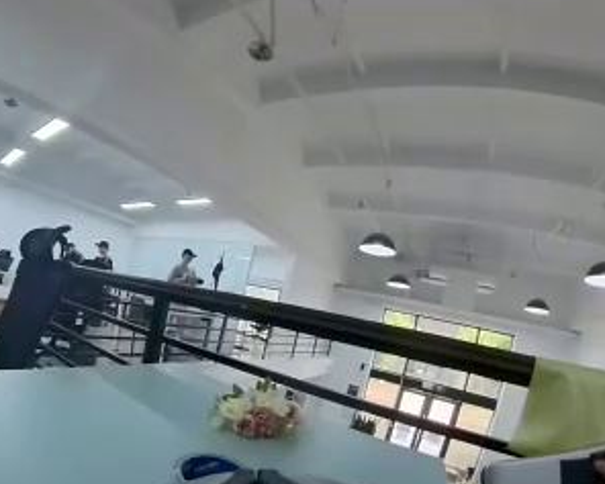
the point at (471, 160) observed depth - 14 feet
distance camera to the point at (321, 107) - 14 feet
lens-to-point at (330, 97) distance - 13 feet
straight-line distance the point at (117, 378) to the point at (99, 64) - 9 feet
